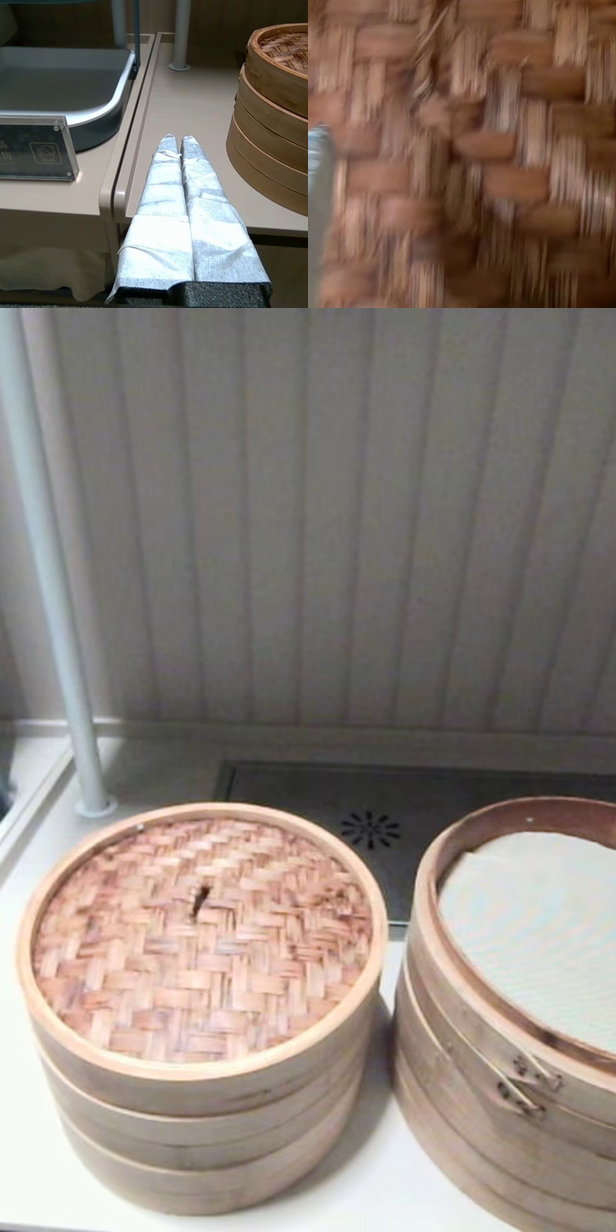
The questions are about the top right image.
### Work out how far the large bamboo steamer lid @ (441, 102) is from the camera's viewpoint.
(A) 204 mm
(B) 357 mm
A

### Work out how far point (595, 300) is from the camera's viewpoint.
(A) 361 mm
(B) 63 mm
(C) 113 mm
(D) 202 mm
D

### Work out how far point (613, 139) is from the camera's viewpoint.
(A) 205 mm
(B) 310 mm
A

